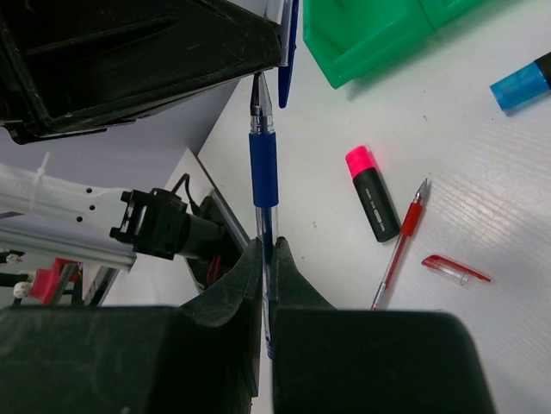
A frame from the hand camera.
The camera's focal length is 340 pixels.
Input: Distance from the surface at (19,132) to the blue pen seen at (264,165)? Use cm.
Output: 8.5 centimetres.
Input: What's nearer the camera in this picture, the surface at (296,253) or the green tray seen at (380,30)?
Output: The green tray seen at (380,30).
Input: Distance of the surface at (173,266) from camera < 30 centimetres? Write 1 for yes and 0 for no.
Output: 0
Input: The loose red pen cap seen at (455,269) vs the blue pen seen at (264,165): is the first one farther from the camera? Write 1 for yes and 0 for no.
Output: 1
